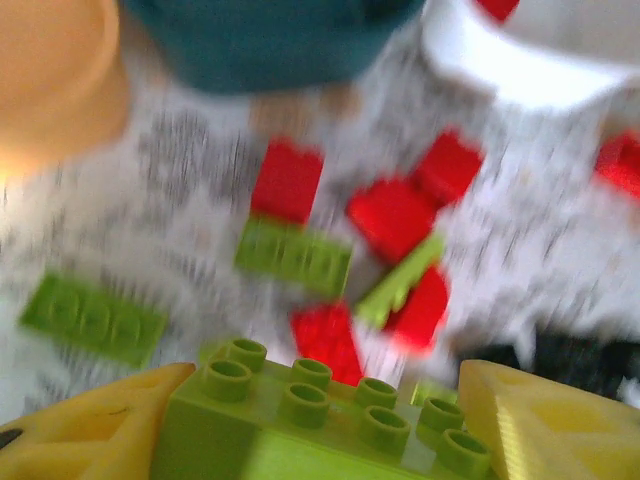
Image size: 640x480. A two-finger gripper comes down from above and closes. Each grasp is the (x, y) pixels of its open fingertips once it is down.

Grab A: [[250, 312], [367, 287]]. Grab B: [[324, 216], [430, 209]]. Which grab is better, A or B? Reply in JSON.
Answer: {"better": "B", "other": "finger_hits_object"}

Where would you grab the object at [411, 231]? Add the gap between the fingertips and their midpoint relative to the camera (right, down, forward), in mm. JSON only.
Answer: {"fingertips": [[345, 262], [438, 220]], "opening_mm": 67, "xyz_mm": [43, 0, 236]}

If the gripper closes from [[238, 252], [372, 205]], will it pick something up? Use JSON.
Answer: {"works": false, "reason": "slips"}

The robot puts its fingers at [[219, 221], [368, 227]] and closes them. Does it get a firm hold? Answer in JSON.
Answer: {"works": false, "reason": "blocked"}

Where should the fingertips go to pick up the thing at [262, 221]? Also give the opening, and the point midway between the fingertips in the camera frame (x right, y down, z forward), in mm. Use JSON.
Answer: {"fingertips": [[265, 293], [324, 162]], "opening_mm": 87, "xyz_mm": [-16, -9, 227]}

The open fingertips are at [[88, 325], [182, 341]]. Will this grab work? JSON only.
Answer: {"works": false, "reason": "finger_hits_object"}

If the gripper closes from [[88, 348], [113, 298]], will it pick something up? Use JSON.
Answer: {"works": false, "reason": "too_narrow"}

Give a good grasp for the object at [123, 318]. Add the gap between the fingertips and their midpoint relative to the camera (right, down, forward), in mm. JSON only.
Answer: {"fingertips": [[74, 375], [125, 273]], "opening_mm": 55, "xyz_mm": [-115, 43, 200]}

